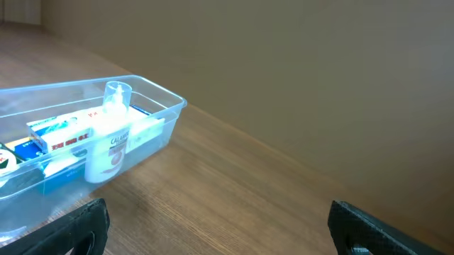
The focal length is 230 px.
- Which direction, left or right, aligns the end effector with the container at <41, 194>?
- left
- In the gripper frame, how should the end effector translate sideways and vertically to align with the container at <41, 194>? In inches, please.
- 7.4 in left, 3.4 in down
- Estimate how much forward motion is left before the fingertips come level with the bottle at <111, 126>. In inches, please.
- 7.8 in
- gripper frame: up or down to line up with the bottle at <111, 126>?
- down
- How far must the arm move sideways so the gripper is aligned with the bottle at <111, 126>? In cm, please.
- 15.0 cm left
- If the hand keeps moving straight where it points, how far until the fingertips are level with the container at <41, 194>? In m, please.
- 0.109 m
